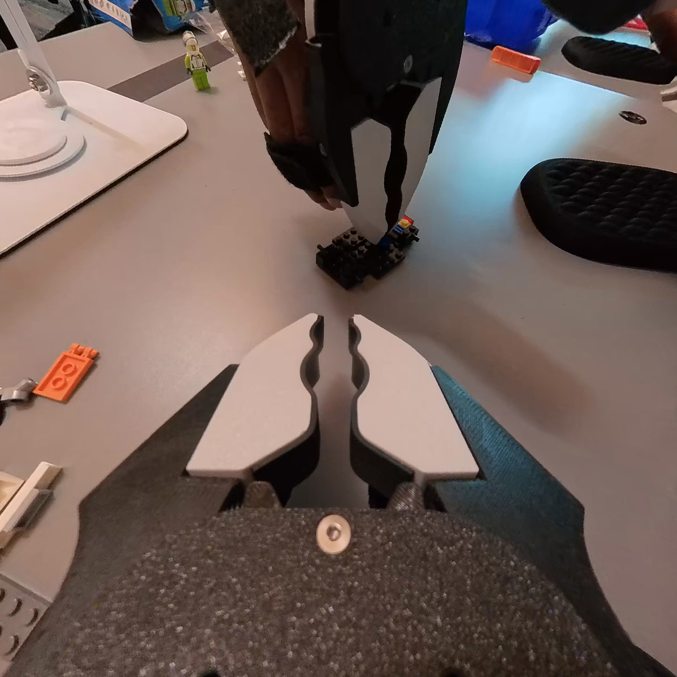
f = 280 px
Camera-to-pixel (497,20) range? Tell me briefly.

0.47 metres.

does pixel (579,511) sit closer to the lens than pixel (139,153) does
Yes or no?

yes

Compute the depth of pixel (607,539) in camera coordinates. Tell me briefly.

It's roughly 0.14 metres from the lens.

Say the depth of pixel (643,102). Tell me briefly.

Estimated at 0.41 metres.

